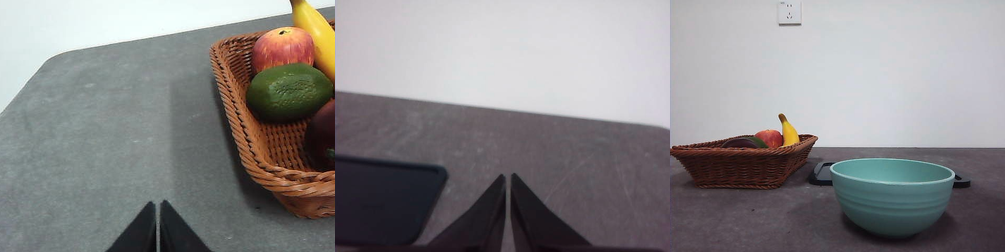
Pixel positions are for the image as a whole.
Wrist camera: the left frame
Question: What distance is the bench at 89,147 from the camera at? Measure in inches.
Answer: about 14.8in

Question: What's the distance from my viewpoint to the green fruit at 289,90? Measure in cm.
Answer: about 31.1cm

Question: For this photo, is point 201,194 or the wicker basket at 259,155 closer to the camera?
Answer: the wicker basket at 259,155

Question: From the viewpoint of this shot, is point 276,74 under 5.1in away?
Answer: no

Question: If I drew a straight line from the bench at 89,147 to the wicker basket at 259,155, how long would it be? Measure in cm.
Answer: about 22.0cm

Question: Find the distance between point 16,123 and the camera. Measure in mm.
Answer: about 461mm

